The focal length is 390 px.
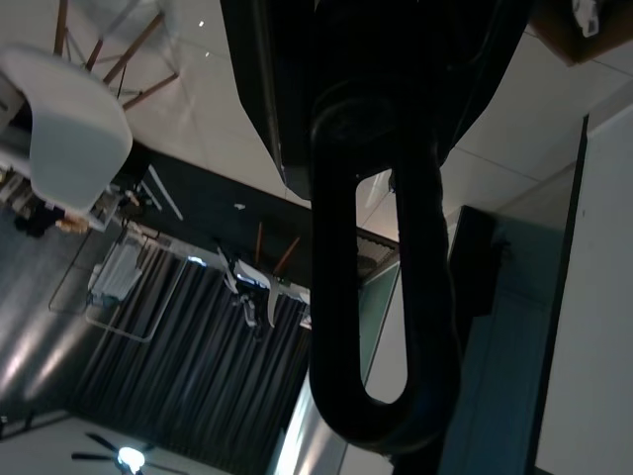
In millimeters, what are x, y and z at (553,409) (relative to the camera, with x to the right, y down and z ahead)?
(590, 407, 973)

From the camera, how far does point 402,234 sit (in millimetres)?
63

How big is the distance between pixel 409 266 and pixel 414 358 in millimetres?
13

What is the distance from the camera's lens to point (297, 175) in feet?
0.258

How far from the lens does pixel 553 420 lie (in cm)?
96.3

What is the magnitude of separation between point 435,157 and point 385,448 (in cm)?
4.5

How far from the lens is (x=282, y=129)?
74 millimetres

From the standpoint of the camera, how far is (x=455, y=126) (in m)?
0.072

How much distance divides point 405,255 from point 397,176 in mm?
13

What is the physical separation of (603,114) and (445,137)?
52.35 inches

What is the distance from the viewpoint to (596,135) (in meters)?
1.110

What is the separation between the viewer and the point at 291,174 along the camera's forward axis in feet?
0.260

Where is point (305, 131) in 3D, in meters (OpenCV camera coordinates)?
(-0.002, -0.022, 0.075)

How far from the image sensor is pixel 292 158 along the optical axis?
7.7 cm

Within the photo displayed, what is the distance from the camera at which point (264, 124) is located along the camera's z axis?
0.074 metres

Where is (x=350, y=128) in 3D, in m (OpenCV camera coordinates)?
(0.006, -0.020, 0.066)
